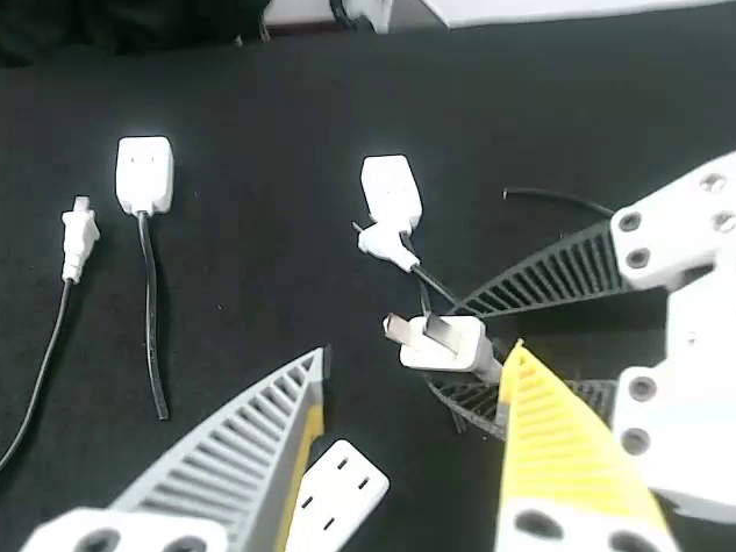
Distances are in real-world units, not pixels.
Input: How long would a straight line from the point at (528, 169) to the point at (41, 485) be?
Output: 13.8 in
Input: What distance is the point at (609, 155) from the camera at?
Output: 16.2 in
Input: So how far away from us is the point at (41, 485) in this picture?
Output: 9.0 in
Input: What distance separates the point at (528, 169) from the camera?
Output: 15.4 in
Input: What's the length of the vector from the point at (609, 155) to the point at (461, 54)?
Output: 6.2 in
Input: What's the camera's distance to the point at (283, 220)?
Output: 13.1 in
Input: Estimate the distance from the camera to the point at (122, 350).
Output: 10.6 in
